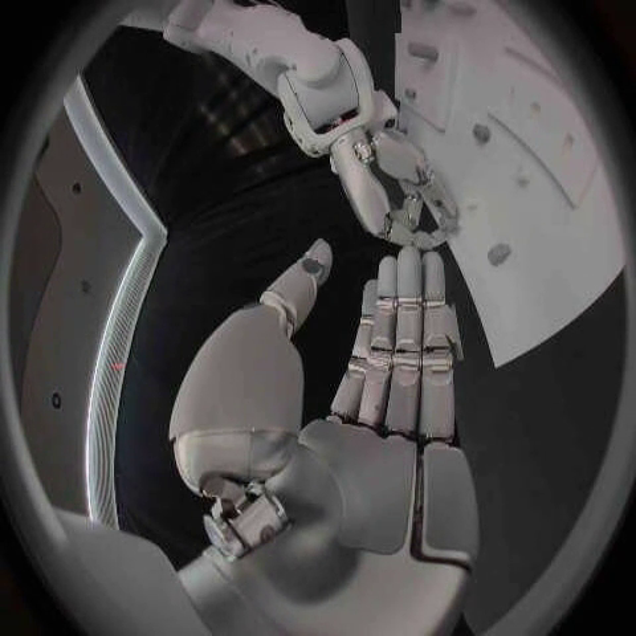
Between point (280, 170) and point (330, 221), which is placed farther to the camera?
point (280, 170)

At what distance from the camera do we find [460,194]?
16.8 cm

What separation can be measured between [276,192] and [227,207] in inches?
17.57

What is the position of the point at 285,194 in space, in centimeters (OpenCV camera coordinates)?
(-28.6, -77.8, 129.4)

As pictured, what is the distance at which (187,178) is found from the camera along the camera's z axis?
3.841ft

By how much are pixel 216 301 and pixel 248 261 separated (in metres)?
0.256

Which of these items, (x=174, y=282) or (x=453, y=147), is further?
(x=174, y=282)

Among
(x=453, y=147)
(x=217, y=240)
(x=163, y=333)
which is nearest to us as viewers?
(x=453, y=147)

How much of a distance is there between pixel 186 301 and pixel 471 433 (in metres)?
1.303

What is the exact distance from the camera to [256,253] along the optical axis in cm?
100.3

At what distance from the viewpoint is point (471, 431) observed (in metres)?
0.242

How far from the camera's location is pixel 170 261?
112.3 centimetres

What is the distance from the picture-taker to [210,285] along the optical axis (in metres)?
0.935

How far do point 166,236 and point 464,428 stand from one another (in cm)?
207.7

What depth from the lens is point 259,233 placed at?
1.091 m

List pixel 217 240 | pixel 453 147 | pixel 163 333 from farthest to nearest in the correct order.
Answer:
pixel 217 240, pixel 163 333, pixel 453 147

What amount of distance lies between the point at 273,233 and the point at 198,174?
1.009 m

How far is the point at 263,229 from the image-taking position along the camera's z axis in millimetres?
1104

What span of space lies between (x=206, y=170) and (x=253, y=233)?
848 mm

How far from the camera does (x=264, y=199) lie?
129.9cm

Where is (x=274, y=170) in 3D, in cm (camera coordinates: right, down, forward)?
(-43.3, -108.6, 143.9)

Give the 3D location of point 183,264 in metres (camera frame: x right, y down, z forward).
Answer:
(-1.003, -0.309, 1.072)
